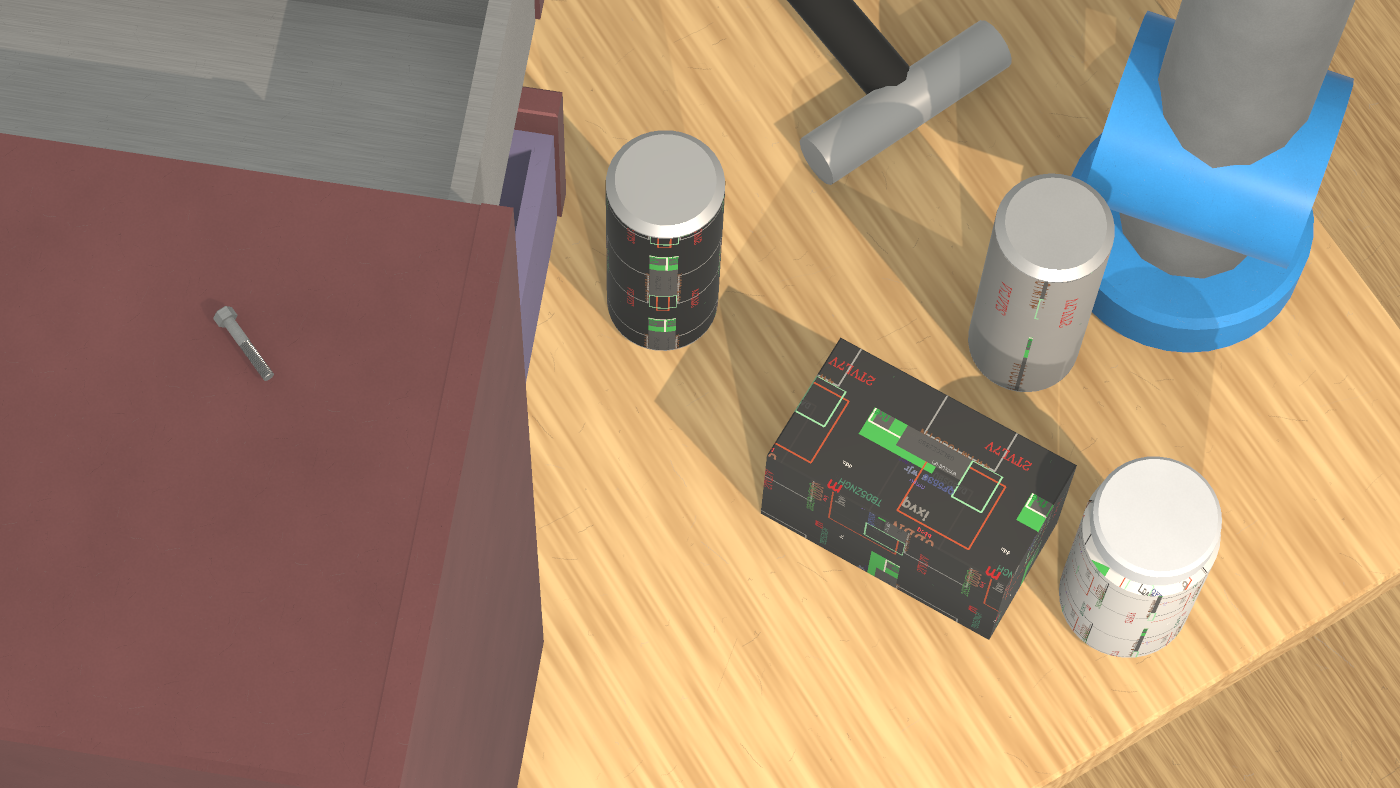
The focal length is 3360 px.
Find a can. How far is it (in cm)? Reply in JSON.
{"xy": [1040, 281], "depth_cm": 147.6}
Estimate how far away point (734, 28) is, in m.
1.667
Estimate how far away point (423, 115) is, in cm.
125.4
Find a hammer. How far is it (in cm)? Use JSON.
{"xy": [889, 83], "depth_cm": 162.9}
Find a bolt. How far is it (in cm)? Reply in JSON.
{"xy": [242, 340], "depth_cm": 109.3}
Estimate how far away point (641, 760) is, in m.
1.522
